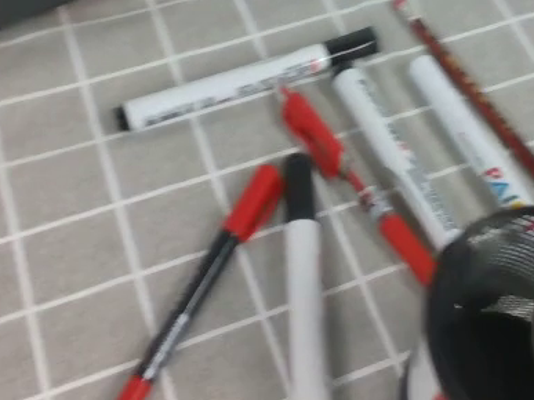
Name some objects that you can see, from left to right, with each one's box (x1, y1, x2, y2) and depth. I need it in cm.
white marker: [116, 28, 378, 131], 42.5 cm
red pen: [279, 86, 436, 286], 41.9 cm
white marker: [333, 65, 459, 250], 43.2 cm
white marker: [408, 55, 531, 208], 42.7 cm

